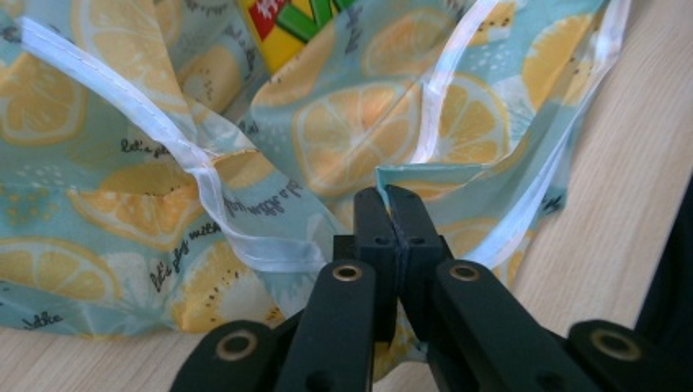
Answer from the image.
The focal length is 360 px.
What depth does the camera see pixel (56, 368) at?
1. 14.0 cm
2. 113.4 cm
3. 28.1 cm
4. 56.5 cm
1
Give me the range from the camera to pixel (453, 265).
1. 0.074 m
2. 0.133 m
1
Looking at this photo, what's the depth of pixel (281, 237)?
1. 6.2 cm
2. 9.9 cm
2
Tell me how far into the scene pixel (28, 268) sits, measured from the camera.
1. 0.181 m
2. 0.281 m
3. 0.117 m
3
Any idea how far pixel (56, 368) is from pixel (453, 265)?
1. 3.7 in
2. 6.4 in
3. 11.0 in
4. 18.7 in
2
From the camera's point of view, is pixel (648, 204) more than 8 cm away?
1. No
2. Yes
2
